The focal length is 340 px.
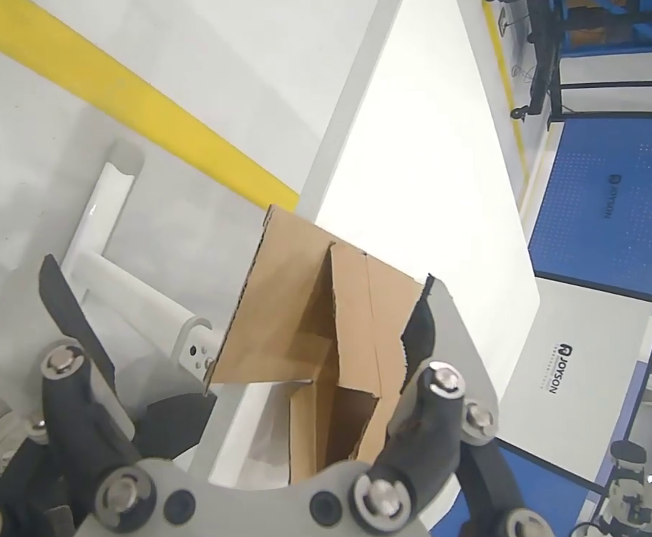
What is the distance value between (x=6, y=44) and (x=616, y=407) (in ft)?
12.184

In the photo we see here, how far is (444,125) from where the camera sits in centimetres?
24.2

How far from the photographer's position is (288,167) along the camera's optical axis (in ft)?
3.244

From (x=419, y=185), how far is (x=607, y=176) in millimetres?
3869

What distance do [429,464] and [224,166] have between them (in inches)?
33.21

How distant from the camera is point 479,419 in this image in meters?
0.086

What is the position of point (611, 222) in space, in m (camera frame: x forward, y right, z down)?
(3.132, 2.317, -0.380)

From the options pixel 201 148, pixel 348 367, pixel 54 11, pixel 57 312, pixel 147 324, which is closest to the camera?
pixel 57 312

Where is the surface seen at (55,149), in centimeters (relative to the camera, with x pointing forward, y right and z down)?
(51.9, -47.5, -21.4)

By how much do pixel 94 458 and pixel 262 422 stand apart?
0.382ft

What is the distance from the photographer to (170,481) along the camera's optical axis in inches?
2.25

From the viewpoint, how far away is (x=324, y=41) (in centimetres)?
99.3

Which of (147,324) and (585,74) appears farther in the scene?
(585,74)

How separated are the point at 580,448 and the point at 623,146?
2493 millimetres

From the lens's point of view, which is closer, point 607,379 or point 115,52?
point 115,52

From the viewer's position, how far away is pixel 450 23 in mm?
215

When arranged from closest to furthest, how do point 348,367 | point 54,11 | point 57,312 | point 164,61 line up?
1. point 57,312
2. point 348,367
3. point 54,11
4. point 164,61

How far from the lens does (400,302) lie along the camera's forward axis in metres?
0.219

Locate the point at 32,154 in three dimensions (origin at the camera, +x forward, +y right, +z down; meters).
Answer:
(0.492, -0.499, -0.198)

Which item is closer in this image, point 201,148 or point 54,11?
point 54,11

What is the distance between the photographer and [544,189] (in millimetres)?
3498

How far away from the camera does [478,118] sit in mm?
290

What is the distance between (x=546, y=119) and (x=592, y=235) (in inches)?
45.29
